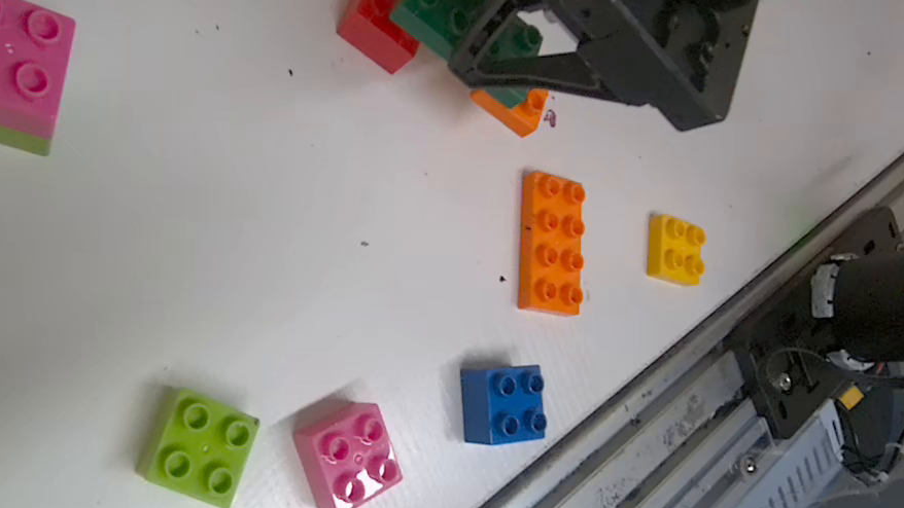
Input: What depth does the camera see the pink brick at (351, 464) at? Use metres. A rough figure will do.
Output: 0.27 m
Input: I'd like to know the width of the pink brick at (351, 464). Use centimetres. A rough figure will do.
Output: 4 cm
